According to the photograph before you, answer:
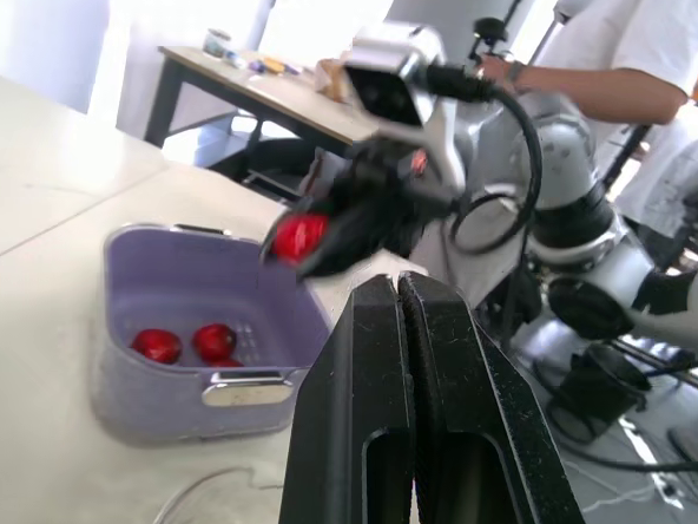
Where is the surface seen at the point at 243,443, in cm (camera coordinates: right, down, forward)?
(-7.0, 12.0, 30.8)

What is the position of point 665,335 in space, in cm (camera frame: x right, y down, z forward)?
(23.2, 5.4, 33.4)

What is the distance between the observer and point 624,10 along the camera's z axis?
84.6cm

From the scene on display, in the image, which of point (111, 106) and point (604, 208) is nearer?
point (604, 208)

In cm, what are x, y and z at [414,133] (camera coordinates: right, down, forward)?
(3.6, -7.0, 25.1)

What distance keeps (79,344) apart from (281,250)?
17.2 cm

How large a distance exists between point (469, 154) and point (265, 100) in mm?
1039

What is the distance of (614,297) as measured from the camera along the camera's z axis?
34.8cm

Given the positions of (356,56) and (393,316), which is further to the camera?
(356,56)

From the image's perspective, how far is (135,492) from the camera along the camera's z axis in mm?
253

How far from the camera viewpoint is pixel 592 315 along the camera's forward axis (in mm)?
361

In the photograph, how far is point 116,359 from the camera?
242 mm

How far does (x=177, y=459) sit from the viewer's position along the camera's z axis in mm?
279

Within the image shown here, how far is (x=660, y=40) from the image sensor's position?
0.774 meters

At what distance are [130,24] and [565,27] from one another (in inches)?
40.74

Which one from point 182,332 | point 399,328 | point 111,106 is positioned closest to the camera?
point 399,328

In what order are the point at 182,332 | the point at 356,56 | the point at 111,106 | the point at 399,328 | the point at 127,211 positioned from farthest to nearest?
the point at 111,106, the point at 127,211, the point at 182,332, the point at 356,56, the point at 399,328

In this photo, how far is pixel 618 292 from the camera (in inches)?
13.66

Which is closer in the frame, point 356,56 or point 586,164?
point 356,56

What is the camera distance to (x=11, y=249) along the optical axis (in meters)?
0.371

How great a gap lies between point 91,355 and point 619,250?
39.2 cm

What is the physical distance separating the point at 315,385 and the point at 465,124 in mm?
239

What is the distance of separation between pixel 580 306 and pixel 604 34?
0.756 m
